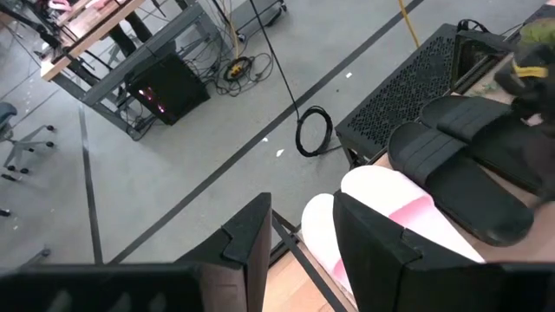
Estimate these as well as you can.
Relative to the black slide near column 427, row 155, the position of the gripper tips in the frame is lower.
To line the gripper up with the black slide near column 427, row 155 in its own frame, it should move 215 mm right and 87 mm down.
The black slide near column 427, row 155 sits 388 mm from the gripper's fingertips.
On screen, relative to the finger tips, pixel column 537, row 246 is lower.
